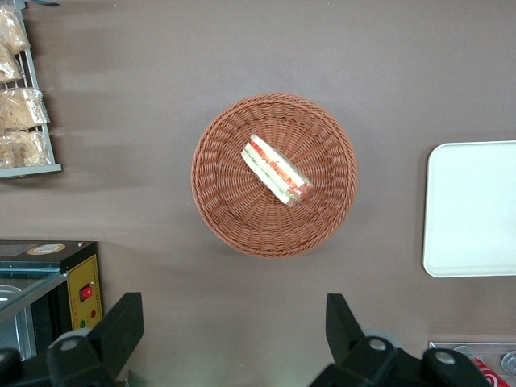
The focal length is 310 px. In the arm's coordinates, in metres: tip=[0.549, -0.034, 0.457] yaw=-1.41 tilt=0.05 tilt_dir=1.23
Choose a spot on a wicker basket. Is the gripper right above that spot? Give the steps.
Wicker basket: at (237, 205)
Going straight down, the gripper lands at: (263, 192)
Offset right in the picture ≈ -0.051 m
Offset up in the picture ≈ -0.026 m
Picture right, in the arm's axes = (cos(yaw), sin(yaw)) = (cos(-1.41), sin(-1.41)) = (0.160, -0.987)
Picture up, in the arm's axes = (-sin(yaw), cos(yaw)) = (0.987, 0.160)
Move = offset right × picture right + offset up × picture up = -0.051 × (0.160, -0.987) + (-0.026) × (0.987, 0.160) = (-0.034, 0.046) m
Target = tip + move = (0.549, -0.034) + (-0.034, 0.046) = (0.515, 0.012) m
Distance to move = √((-0.034)² + 0.046²) = 0.057 m
Lined up (within 0.02 m)? 0.057 ≥ 0.02, so no
